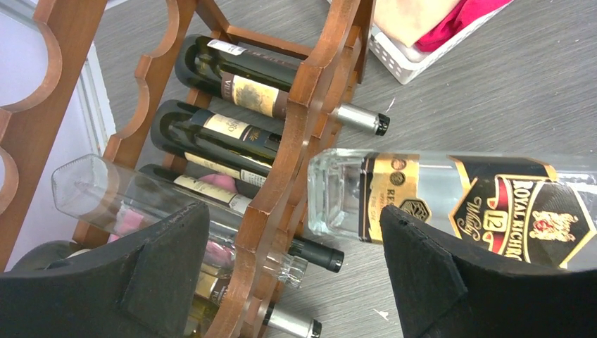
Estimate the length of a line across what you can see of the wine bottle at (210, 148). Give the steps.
Physical span ≈ 6.9 cm
Edges: (204, 166), (222, 116)
Span in the image = √((222 - 204)² + (166 - 116)²) = 53 px
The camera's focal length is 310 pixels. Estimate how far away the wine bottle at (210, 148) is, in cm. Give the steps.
Distance = focal length × physical span / span in the image = 310 × 6.9 / 53 = 40.4 cm
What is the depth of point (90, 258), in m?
0.08
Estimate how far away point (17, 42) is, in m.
0.48
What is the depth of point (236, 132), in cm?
38.4
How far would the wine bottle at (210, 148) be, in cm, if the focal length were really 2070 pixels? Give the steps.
Distance = focal length × physical span / span in the image = 2070 × 6.9 / 53 = 269.5 cm
